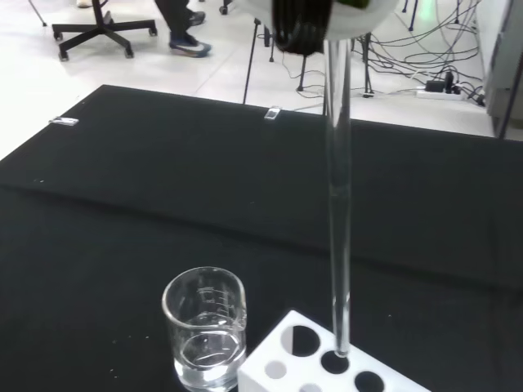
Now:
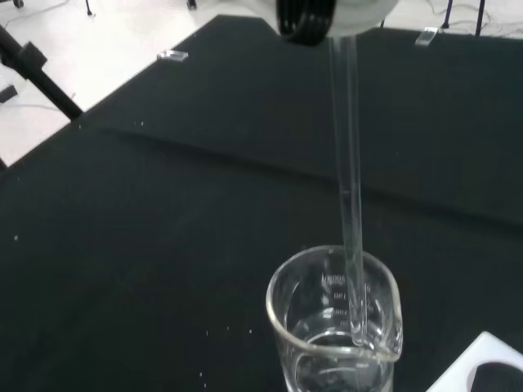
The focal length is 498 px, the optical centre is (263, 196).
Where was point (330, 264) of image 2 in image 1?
[203, 279]
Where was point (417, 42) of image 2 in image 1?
[266, 117]
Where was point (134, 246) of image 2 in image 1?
[46, 282]
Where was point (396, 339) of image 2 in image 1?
[243, 318]
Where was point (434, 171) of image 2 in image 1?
[276, 216]
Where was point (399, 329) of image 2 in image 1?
[244, 313]
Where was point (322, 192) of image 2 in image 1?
[197, 233]
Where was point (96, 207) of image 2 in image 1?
[7, 252]
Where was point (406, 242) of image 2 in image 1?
[256, 266]
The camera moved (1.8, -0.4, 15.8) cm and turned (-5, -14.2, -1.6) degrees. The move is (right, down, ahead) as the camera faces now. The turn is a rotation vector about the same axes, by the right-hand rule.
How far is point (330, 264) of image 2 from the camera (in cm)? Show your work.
In image 1: (203, 279)
Lens distortion: small
With the camera's turn undone = (203, 279) rotated by (5, 14.2, 1.6) degrees = (325, 235)
Shift in y = 235 − 264 = -29 px
Pixels from centre = 235 − 196 = 39 px
Depth = (focal length × move down − pixels from centre × move ahead) / shift = (498 × (-0.4) − 39 × 15.8) / (-29) = (-199.2 − 616.2) / (-29) = -815.4 / (-29) = 28.1 cm
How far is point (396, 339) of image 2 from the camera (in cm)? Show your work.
In image 1: (243, 318)
Lens distortion: small
With the camera's turn undone = (243, 318) rotated by (5, 14.2, 1.6) degrees = (364, 276)
Shift in y = 276 − 339 = -63 px
Pixels from centre = 276 − 196 = 80 px
Depth = (focal length × move down − pixels from centre × move ahead) / shift = (498 × (-0.4) − 80 × 15.8) / (-63) = (-199.2 − 1264) / (-63) = -1463.2 / (-63) = 23.2 cm
